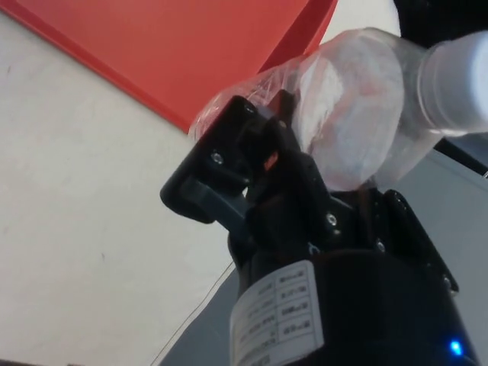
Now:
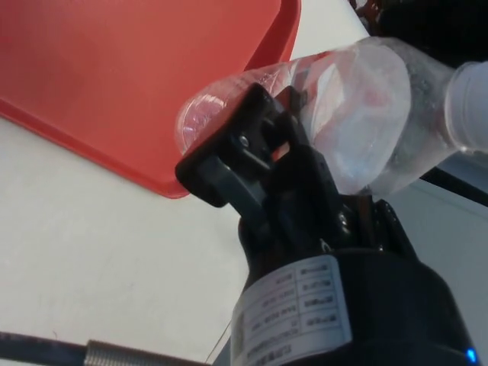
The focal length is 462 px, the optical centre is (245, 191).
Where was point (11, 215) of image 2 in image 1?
[85, 153]
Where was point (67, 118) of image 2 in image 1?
[139, 71]
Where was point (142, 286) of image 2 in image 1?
[176, 219]
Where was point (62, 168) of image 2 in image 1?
[129, 115]
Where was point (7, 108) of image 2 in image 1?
[94, 61]
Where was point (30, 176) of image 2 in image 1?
[104, 120]
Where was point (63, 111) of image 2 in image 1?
[136, 65]
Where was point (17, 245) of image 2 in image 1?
[85, 179]
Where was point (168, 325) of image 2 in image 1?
[191, 254]
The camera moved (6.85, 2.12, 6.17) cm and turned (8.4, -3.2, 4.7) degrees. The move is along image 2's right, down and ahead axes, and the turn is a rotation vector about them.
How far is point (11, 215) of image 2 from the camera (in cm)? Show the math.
Match in image 1: (85, 153)
Lens distortion: small
Corrected for the turn = (85, 153) rotated by (-8.4, 3.2, -4.7) degrees = (114, 233)
Shift in x = 114 - 11 = 103 px
Pixels from centre = 114 - 245 = -131 px
Depth = (focal length × move right - pixels from centre × move ahead) / shift = (462 × 6.85 - (-131) × 6.17) / 103 = (3164.7 - (-808.27)) / 103 = 3972.97 / 103 = 38.6 cm
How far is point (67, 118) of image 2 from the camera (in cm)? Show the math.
Match in image 1: (139, 71)
Lens distortion: small
Corrected for the turn = (139, 71) rotated by (-8.4, 3.2, -4.7) degrees = (162, 150)
Shift in x = 162 - 67 = 95 px
Pixels from centre = 162 - 245 = -83 px
Depth = (focal length × move right - pixels from centre × move ahead) / shift = (462 × 6.85 - (-83) × 6.17) / 95 = (3164.7 - (-512.11)) / 95 = 3676.81 / 95 = 38.7 cm
